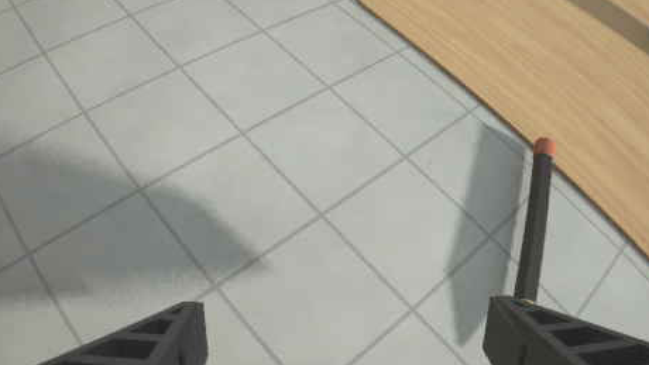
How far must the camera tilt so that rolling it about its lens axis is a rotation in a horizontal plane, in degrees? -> 37
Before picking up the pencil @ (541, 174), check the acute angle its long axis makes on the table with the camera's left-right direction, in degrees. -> 70
